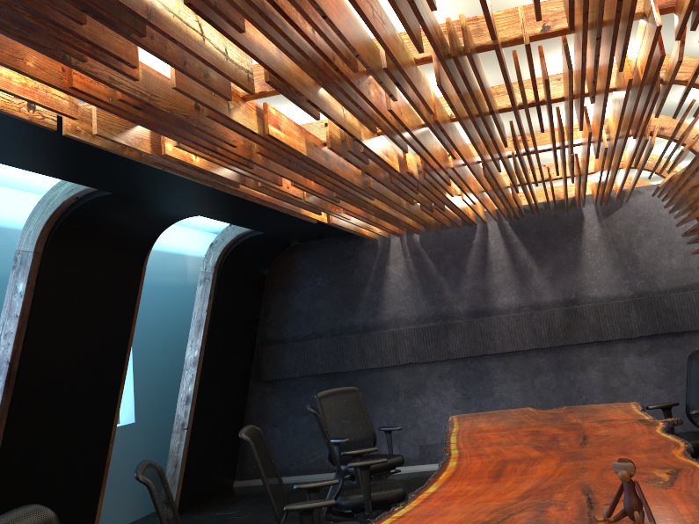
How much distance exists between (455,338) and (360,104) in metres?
6.38

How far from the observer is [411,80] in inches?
153

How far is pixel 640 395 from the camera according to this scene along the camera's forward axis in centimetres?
964

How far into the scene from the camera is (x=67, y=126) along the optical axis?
4.15 m

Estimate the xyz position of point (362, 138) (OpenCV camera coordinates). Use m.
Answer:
(0.09, -0.82, 5.11)

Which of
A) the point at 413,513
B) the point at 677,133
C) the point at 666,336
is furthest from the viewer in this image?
the point at 666,336

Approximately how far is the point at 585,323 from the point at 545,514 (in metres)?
6.50

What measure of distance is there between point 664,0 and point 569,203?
6350 millimetres

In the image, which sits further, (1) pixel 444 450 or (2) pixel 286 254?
(2) pixel 286 254

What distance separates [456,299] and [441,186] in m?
3.48

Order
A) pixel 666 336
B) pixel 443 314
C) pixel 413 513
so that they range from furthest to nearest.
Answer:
pixel 443 314 > pixel 666 336 > pixel 413 513

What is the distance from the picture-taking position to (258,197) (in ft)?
21.6

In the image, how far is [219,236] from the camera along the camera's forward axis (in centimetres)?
947

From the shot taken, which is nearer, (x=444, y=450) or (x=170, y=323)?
(x=444, y=450)

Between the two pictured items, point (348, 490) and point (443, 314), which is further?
point (443, 314)

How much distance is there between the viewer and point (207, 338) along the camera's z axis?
9.55m

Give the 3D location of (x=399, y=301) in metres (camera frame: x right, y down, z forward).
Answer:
(0.66, 0.50, 10.51)

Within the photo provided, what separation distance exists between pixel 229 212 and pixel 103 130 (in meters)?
3.52

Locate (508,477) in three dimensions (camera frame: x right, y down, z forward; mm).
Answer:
(894, 1187, 4630)

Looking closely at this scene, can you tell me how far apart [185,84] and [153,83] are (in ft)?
0.76

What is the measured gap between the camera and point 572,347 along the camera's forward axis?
389 inches

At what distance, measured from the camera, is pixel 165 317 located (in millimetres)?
10656

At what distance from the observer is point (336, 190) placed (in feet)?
21.9
